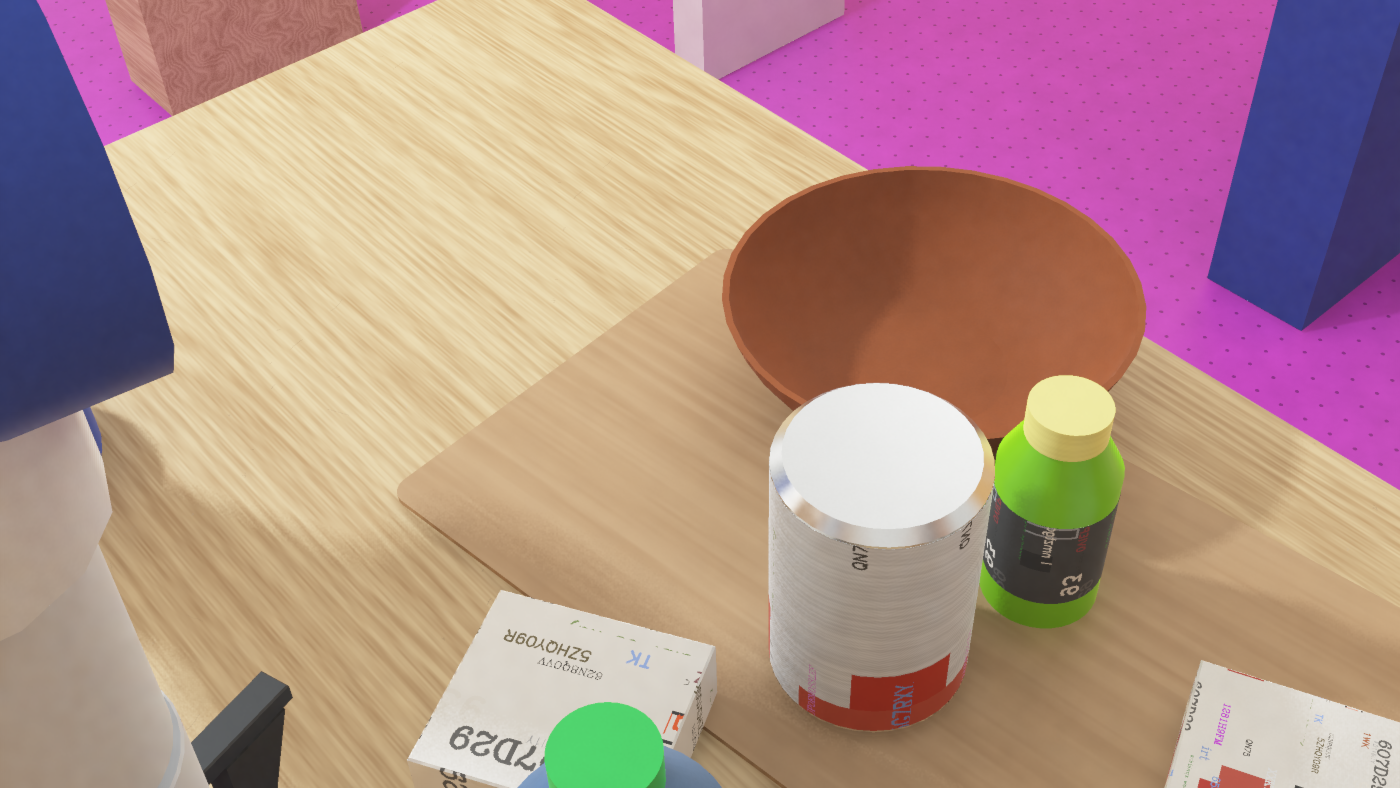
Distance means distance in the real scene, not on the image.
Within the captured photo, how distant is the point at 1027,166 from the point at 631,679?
194.0 cm

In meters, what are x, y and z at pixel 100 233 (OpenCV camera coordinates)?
(-0.087, -0.023, 0.230)

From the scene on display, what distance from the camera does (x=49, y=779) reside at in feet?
1.010

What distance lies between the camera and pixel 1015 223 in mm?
726

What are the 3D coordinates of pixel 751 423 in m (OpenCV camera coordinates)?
(0.022, 0.013, 0.686)

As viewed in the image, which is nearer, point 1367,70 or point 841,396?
point 841,396

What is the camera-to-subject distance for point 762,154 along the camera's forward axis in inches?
32.71

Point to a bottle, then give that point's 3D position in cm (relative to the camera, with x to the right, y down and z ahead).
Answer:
(1053, 505), at (12.4, 3.9, 55.6)

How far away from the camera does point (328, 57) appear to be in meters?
0.910

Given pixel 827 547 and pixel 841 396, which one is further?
pixel 841 396

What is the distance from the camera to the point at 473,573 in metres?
0.633

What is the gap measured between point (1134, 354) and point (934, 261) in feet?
0.418

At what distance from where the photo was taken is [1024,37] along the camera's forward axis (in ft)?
8.626

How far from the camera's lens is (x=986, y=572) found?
0.606 m

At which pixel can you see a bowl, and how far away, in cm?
[932, 291], 73.5 cm

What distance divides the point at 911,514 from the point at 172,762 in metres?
0.243

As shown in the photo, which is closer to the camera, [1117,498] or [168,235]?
[1117,498]

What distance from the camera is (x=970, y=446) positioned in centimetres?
52.0

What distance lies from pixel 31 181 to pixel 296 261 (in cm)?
56.7
